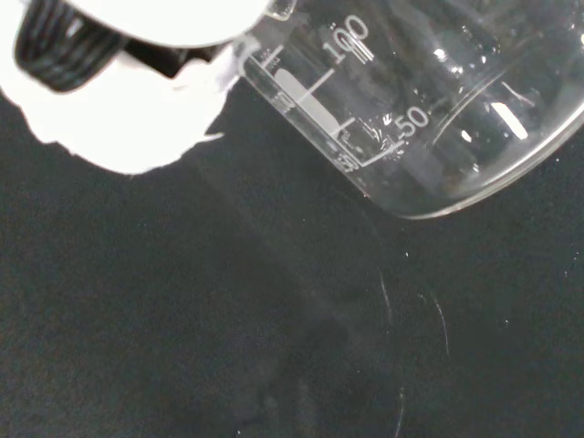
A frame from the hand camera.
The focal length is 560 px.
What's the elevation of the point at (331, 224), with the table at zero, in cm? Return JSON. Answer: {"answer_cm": 0.0}
